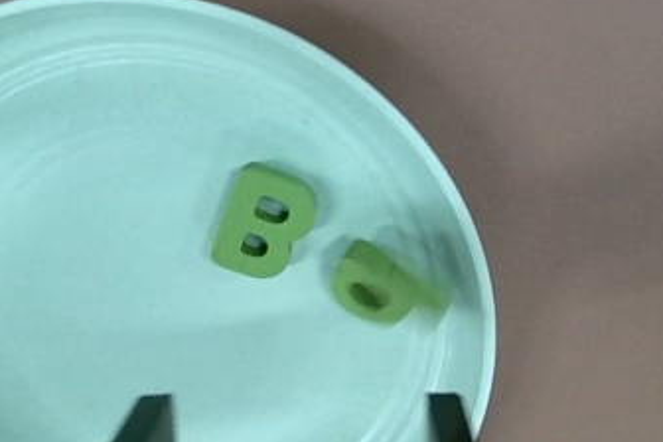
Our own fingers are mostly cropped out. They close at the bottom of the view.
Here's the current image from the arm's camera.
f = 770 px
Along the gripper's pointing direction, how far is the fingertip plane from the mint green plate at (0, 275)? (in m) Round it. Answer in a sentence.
Along where the gripper points, the separation between its tips and the mint green plate at (0, 275) is 0.07 m.
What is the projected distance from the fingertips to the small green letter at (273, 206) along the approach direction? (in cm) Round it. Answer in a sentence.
The approach-axis offset between the TCP and the small green letter at (273, 206) is 6 cm.
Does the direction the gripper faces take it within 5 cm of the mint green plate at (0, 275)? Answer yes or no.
no
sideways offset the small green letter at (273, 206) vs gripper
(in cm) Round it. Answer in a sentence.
Seen from the wrist camera, the small green letter at (273, 206) is offset from the fingertips by 1 cm to the left.
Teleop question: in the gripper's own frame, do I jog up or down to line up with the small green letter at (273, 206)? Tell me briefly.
Move the gripper up.
